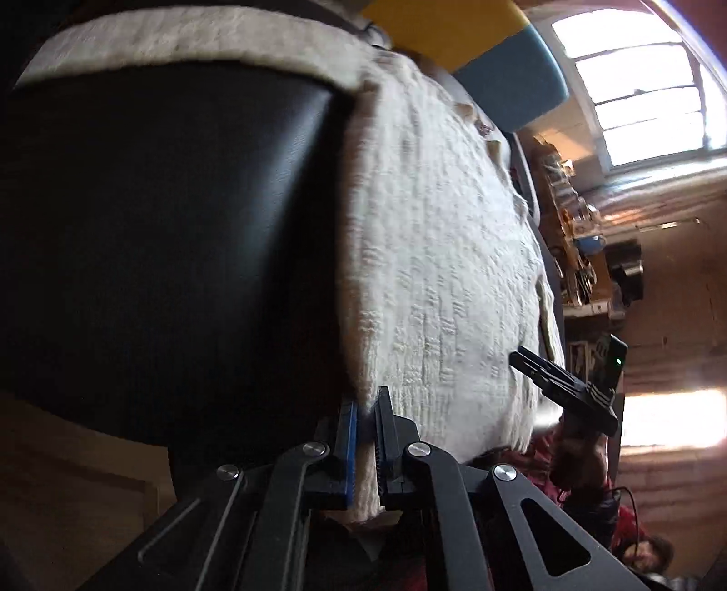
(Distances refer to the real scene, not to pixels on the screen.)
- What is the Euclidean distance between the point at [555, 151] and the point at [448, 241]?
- That's roughly 150.9 centimetres.
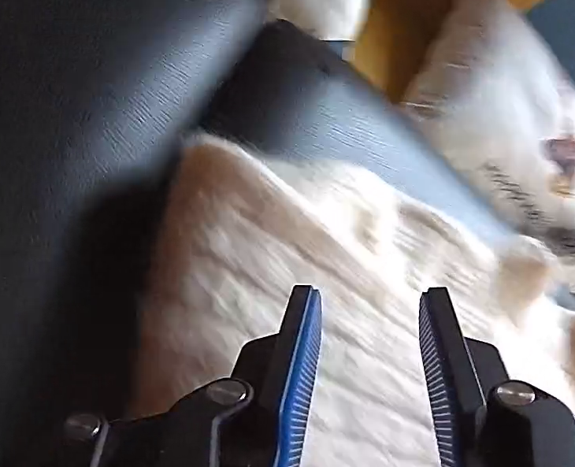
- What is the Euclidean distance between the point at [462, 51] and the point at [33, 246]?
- That's roughly 57.4 centimetres.
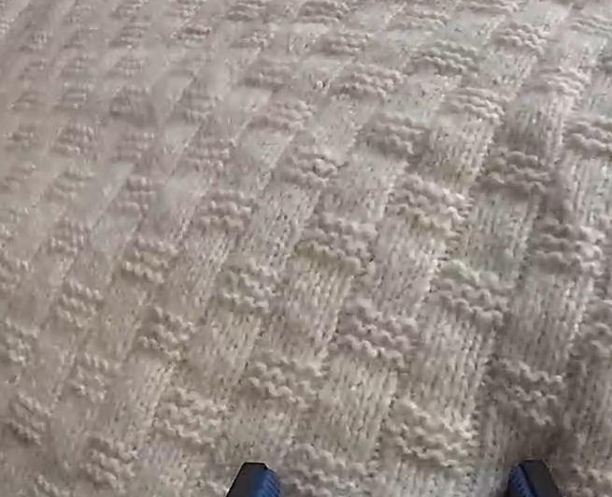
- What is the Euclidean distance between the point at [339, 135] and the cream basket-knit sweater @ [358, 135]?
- That's roughly 0.6 centimetres.
